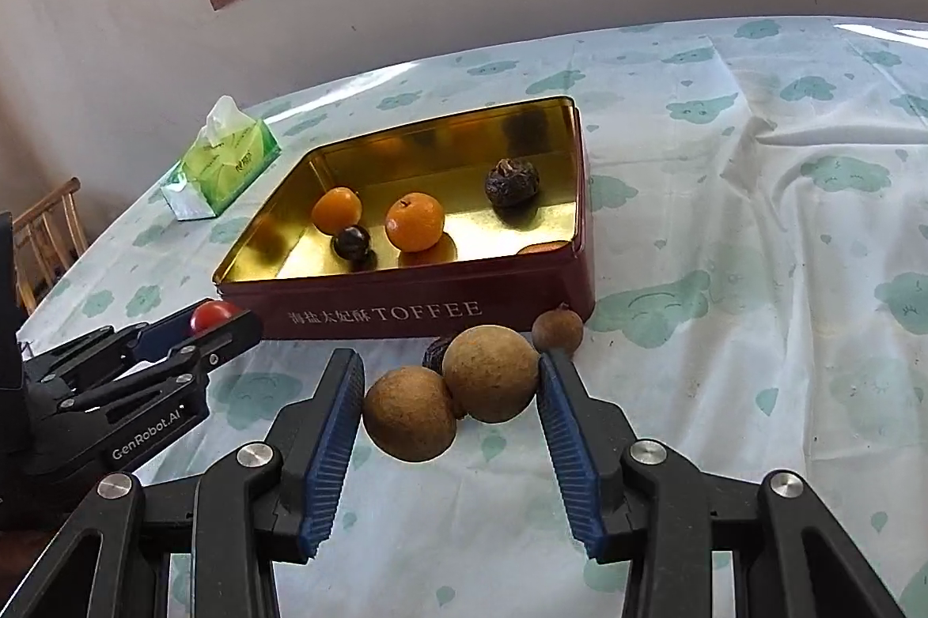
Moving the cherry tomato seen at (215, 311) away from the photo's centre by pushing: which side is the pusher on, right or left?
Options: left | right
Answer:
right
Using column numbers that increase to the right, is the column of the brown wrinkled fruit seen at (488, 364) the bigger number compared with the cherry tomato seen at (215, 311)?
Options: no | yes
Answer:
yes
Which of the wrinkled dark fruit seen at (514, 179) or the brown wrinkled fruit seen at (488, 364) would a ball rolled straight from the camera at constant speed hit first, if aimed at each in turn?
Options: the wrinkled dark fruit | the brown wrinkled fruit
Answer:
the brown wrinkled fruit
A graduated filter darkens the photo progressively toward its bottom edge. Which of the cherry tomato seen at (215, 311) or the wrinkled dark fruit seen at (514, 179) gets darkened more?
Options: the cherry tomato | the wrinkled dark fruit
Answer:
the cherry tomato
